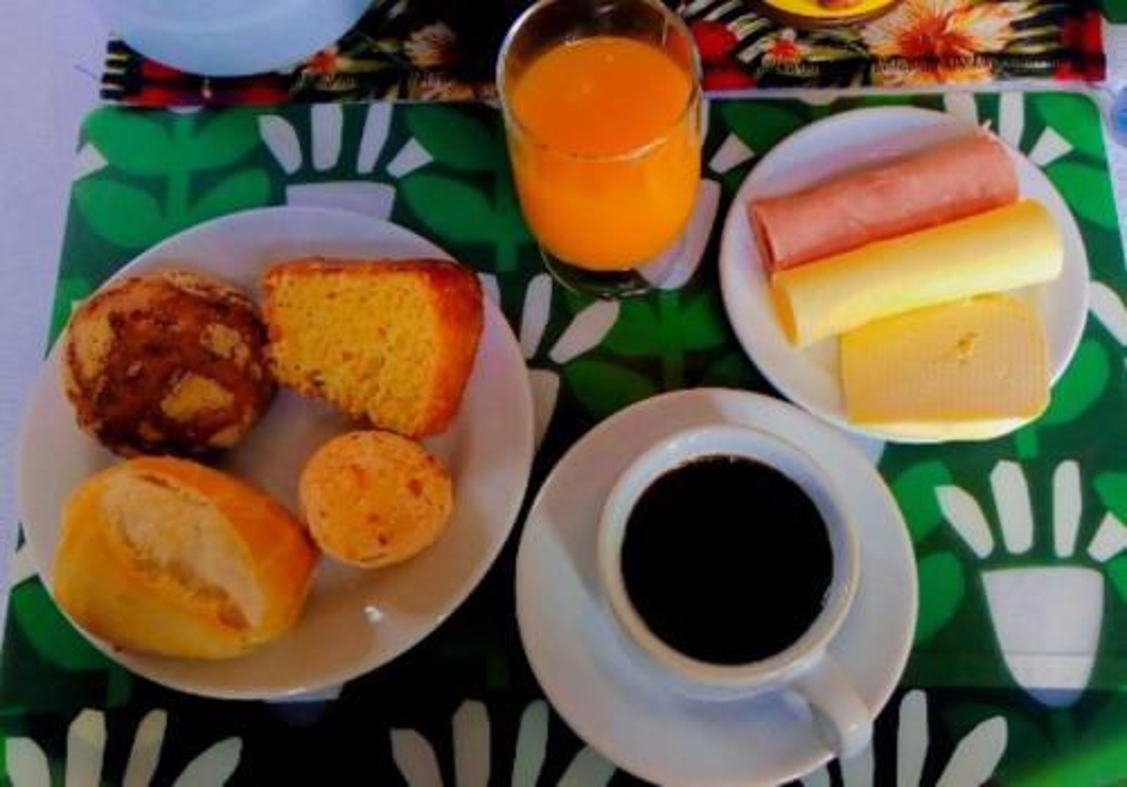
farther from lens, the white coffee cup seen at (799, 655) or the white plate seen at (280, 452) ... white plate
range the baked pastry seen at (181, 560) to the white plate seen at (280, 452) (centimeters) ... 7.4
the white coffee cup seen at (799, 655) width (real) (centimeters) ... 8.4
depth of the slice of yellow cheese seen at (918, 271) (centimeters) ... 68.2
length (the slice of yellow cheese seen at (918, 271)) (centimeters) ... 10.8
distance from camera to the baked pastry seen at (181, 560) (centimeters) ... 63.5
